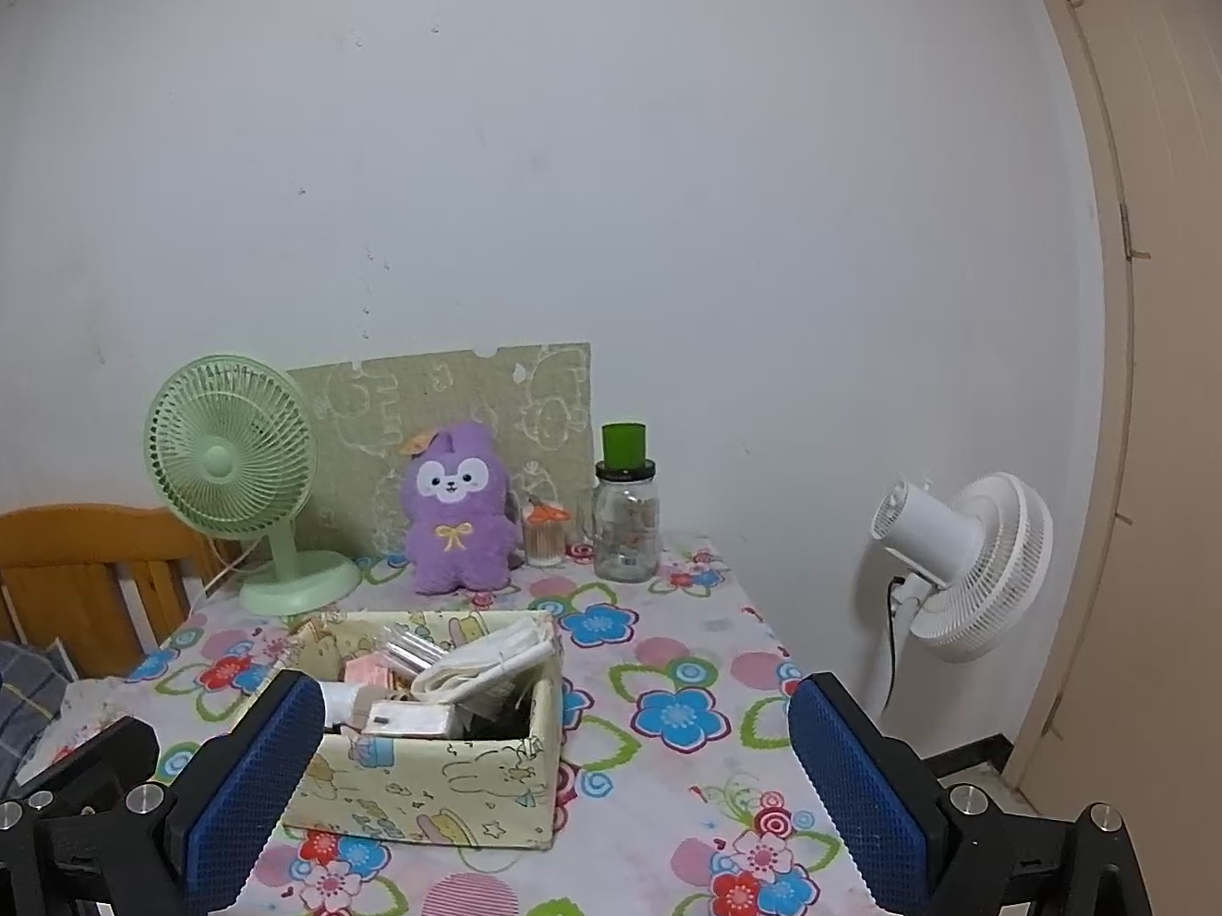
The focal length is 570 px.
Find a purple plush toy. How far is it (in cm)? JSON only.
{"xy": [454, 488], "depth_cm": 69.3}
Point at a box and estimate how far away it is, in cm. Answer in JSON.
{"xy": [393, 789], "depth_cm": 29.6}
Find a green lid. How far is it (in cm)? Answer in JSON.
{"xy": [623, 443], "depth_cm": 64.5}
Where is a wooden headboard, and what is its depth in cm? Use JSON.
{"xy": [85, 547], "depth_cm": 76.0}
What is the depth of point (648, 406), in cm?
76.7
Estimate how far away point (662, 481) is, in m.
0.800
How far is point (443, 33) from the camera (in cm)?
57.5
